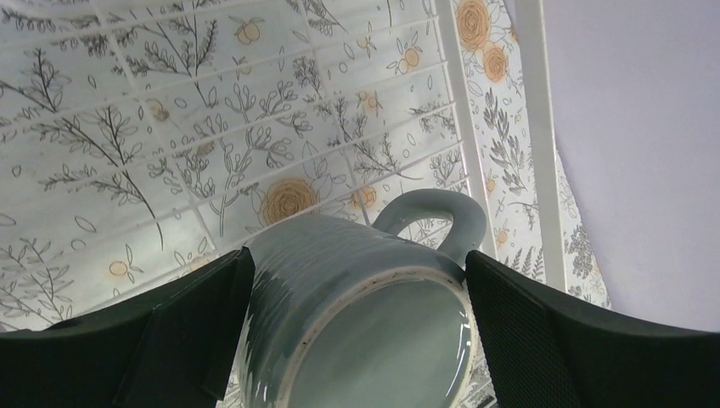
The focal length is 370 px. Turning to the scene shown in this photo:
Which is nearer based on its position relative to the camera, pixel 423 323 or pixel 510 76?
pixel 423 323

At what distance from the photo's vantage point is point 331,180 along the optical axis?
254mm

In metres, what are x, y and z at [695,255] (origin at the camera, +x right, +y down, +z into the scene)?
(0.325, 0.046, 0.352)

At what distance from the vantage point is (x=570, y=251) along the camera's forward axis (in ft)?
1.400

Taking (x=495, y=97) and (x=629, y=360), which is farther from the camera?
(x=495, y=97)

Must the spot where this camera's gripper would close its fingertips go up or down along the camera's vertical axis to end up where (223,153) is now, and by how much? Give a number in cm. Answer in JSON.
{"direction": "up", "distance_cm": 5.1}

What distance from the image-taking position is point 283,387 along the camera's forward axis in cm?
11.7

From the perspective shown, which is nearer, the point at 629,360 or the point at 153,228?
the point at 629,360

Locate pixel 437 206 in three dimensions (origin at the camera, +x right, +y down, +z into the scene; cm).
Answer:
(3.6, -0.1, 17.6)

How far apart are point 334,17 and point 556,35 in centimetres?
18.3

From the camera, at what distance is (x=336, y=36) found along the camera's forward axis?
23.5 cm

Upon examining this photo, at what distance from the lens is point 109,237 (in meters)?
0.195

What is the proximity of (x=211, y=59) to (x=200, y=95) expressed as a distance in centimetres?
2.1

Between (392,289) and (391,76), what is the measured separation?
18.0 cm

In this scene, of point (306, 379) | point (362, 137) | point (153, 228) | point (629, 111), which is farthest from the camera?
point (629, 111)

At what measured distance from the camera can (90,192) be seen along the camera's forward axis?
18.7 centimetres

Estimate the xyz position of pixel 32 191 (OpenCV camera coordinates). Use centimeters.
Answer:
(-16.0, -0.8, 17.5)

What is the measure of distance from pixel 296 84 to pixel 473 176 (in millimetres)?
174

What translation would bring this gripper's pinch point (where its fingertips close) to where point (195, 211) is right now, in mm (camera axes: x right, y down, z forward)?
(-95, -17, 65)

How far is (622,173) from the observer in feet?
1.121

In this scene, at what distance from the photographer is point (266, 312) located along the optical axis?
13.2 centimetres

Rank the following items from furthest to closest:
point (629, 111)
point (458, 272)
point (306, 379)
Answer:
point (629, 111) → point (458, 272) → point (306, 379)

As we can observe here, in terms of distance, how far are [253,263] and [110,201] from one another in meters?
0.102

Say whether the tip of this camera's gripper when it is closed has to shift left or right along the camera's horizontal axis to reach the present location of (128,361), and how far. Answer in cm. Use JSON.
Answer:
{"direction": "left", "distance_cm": 4.4}

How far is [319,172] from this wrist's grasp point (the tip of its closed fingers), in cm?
11.1

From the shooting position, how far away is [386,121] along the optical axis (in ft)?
0.875

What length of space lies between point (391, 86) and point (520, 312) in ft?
0.668
